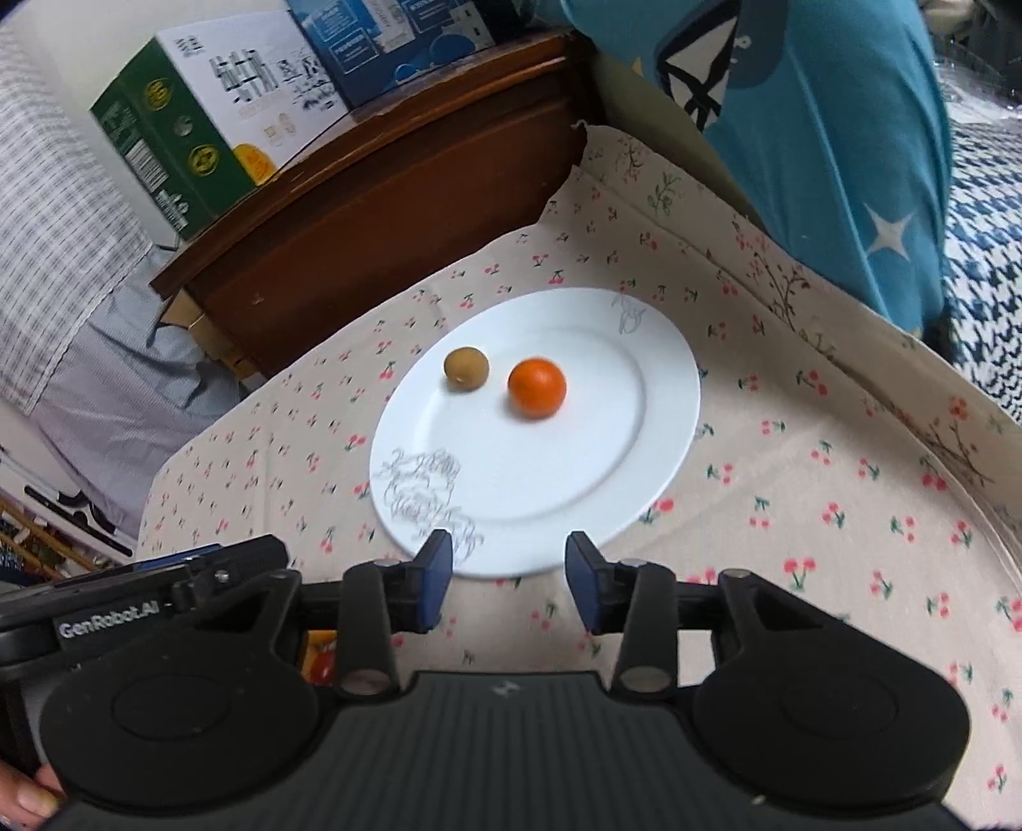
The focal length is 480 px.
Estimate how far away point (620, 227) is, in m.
0.326
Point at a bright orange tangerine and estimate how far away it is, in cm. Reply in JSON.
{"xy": [536, 387], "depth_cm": 26.2}
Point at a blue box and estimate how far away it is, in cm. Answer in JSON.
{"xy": [396, 45], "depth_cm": 44.2}
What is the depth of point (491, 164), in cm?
38.0
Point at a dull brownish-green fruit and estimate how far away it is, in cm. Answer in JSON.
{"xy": [465, 367], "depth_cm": 30.4}
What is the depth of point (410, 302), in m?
0.419
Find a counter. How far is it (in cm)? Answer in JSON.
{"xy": [798, 511], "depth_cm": 18.2}
